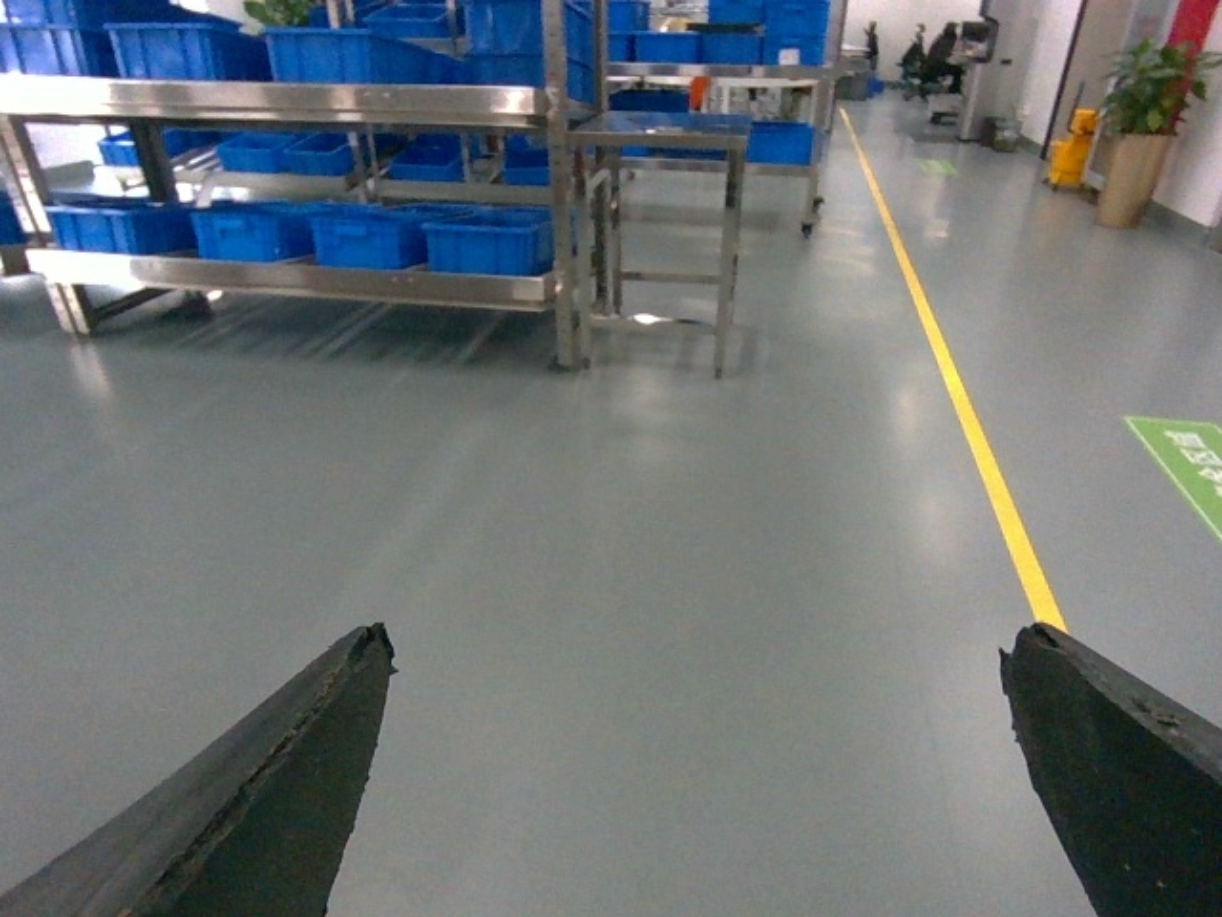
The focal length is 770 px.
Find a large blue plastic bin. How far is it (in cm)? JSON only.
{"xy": [506, 239], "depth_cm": 235.8}
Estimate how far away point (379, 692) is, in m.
0.098
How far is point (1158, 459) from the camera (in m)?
2.163
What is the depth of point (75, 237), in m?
2.625
